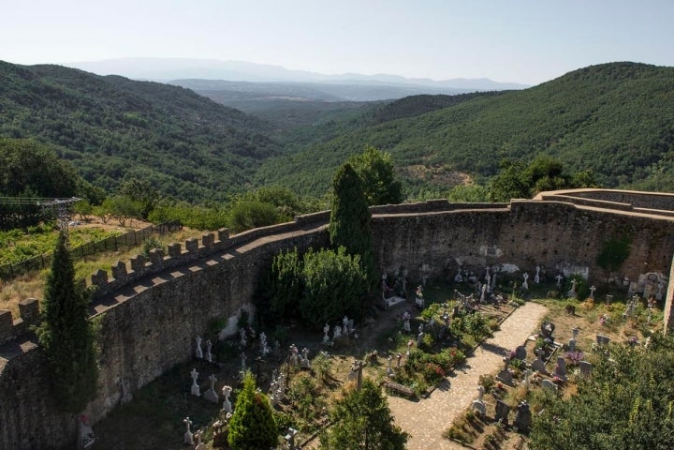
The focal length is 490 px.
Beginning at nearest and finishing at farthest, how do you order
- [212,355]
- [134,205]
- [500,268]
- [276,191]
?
1. [212,355]
2. [500,268]
3. [134,205]
4. [276,191]

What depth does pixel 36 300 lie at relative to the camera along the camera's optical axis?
1280cm

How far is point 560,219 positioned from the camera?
83.1ft

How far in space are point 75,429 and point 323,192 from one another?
66998mm

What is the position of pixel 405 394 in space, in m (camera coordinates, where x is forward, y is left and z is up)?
(16.34, -2.29, -5.62)

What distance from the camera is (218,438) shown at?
45.8ft

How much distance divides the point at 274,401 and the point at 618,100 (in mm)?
78178

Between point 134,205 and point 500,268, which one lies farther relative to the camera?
point 134,205

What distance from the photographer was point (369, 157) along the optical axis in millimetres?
34281

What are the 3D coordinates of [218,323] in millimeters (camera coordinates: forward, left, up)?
(18688, 4507, -3759)

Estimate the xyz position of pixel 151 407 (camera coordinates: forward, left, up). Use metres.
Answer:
(15.38, 5.82, -5.70)

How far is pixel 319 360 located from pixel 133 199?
26238 millimetres

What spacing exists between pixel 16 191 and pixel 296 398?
2979cm

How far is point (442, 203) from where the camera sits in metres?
27.3

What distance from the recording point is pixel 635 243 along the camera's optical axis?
928 inches

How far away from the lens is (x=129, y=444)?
1377cm

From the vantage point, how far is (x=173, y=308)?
16891 mm

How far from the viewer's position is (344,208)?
71.7 feet

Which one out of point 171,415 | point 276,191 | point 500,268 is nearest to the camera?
point 171,415

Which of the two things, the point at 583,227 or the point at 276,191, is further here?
the point at 276,191

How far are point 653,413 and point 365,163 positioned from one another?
84.7 feet

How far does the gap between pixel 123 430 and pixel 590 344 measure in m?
17.3

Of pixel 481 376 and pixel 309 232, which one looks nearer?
pixel 481 376
